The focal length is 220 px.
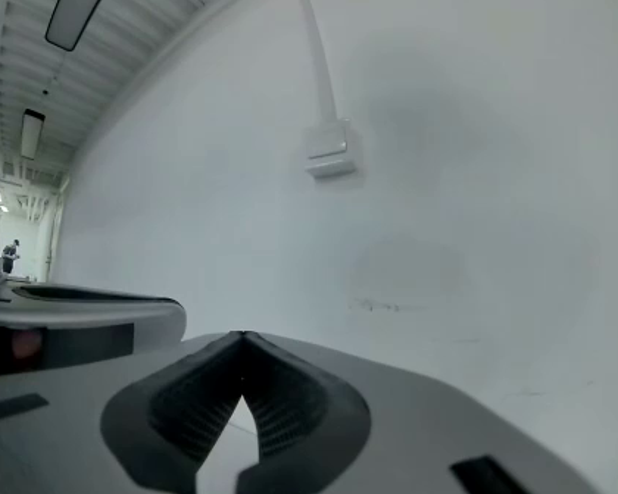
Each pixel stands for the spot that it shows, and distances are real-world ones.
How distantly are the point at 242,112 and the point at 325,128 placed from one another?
289 mm

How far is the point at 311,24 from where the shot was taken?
0.431 metres

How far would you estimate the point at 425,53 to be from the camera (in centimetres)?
32.9

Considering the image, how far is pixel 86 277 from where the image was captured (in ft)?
3.017

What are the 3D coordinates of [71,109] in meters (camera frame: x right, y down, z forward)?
(-2.195, -1.295, 1.085)

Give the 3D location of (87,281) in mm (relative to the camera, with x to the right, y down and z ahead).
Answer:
(-1265, 253, 899)

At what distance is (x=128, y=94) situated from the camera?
0.976 meters

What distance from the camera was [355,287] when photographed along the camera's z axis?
366 mm

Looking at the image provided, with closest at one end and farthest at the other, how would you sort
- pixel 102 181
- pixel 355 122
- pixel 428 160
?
pixel 428 160 < pixel 355 122 < pixel 102 181

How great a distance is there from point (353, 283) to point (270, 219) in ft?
0.655

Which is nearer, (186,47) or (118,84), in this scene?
(186,47)

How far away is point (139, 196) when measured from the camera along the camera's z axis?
0.688 metres

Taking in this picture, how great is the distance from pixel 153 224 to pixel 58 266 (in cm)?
229.5

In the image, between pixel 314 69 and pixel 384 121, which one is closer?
pixel 384 121

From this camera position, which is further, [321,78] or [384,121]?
[321,78]

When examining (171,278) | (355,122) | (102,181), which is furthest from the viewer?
(102,181)

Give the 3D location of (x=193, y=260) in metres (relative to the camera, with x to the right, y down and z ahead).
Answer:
(-0.292, 0.042, 0.519)

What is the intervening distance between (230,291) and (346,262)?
25.7 centimetres

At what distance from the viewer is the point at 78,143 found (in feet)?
5.246

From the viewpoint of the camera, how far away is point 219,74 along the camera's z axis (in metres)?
0.557

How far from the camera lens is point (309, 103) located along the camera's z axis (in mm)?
421

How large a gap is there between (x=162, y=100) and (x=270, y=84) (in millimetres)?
638

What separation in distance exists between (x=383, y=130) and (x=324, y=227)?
200mm
